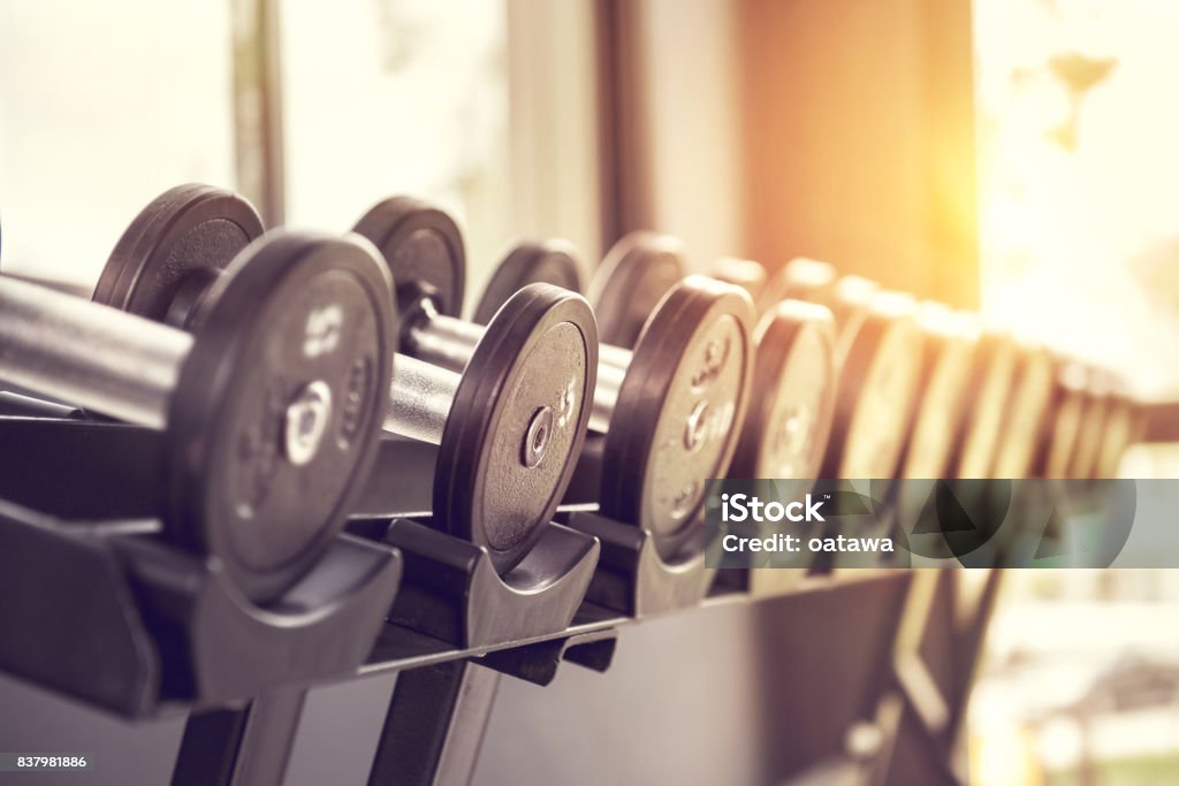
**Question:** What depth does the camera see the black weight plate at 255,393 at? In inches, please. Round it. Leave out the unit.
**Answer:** 30

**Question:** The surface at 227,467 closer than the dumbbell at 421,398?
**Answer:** yes

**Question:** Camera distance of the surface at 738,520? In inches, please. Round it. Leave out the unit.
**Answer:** 47

